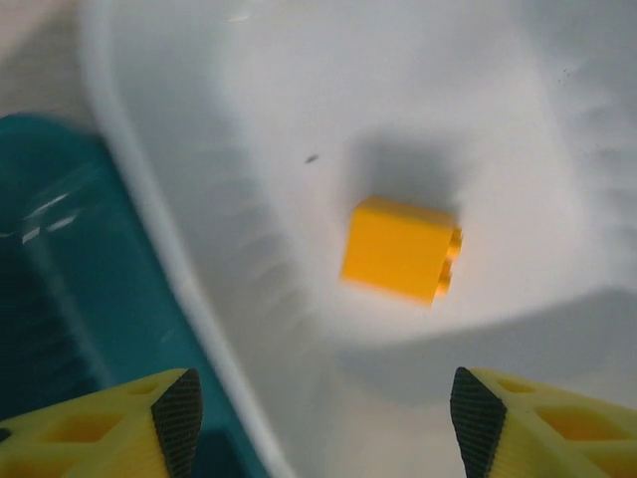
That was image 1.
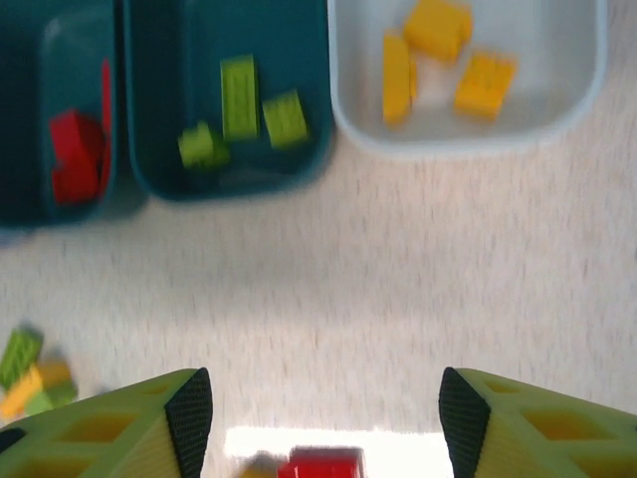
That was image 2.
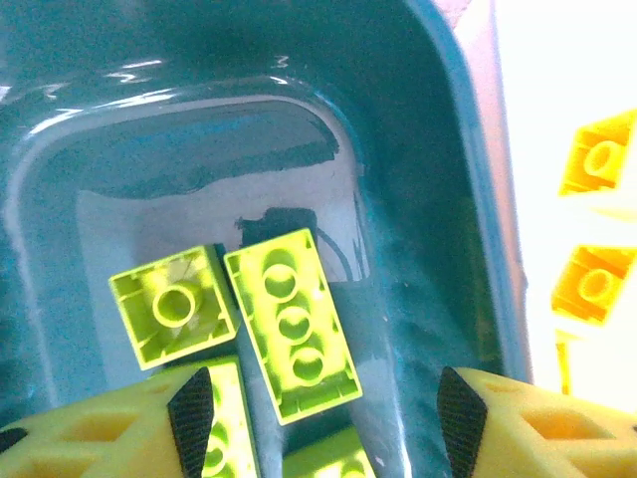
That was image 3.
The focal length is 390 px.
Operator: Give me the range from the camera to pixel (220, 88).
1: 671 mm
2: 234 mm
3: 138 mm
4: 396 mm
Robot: 3
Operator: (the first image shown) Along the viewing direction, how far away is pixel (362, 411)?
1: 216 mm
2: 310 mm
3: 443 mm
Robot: 1
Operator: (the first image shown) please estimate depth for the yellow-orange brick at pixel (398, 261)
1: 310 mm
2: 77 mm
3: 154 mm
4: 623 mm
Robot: 3
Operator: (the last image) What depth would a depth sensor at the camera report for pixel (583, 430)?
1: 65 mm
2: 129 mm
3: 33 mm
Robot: 1
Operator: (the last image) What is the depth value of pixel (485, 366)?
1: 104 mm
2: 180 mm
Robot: 1
